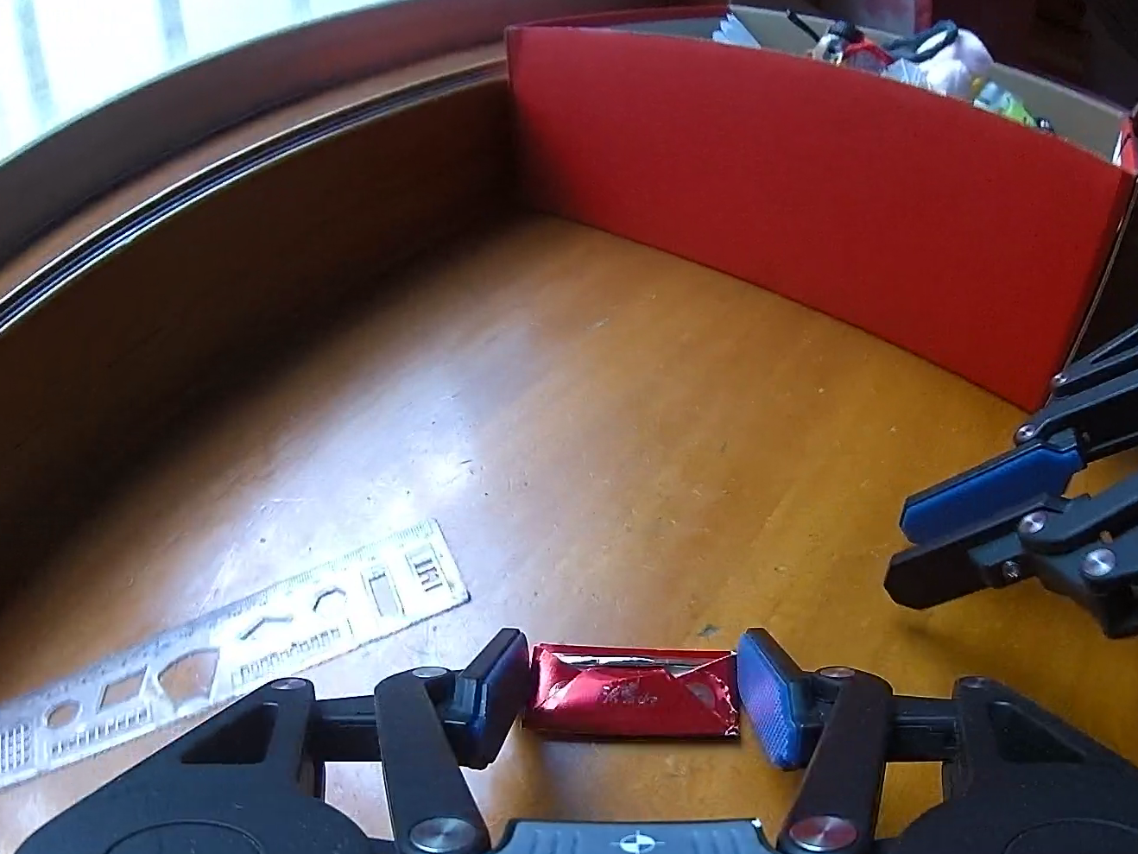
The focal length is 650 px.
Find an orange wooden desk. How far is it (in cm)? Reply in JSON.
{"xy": [623, 434], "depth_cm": 23.2}
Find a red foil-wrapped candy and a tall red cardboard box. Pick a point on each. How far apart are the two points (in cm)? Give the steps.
Red foil-wrapped candy: pixel (623, 702), depth ~ 14.7 cm
Tall red cardboard box: pixel (796, 201), depth ~ 26.5 cm
Offset across the image ~ 19.6 cm
Depth offset = 26.5 - 14.7 = 11.8 cm
Distance = sqrt(offset across the image**2 + depth offset**2) = sqrt(19.6**2 + 11.8**2) = 22.9 cm
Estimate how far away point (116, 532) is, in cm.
19.6
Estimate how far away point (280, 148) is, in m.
0.24
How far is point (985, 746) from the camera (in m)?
0.07
